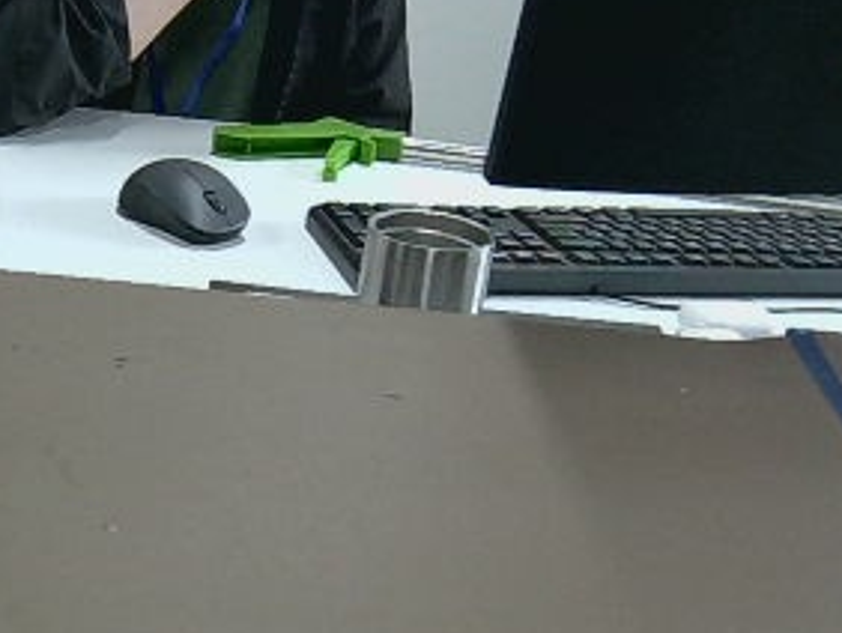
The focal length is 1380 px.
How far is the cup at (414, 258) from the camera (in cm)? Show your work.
Actual size: about 5.5 cm
Edges: (363, 254), (488, 265)
Size in the image = sqrt((488 - 363)^2 + (265 - 254)^2) = 125 px
Depth = focal length * actual size / size in the image = 1380 * 5.5 / 125 = 60.7 cm
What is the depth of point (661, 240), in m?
0.984
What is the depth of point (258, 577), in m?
0.388
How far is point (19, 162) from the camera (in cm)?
106.9
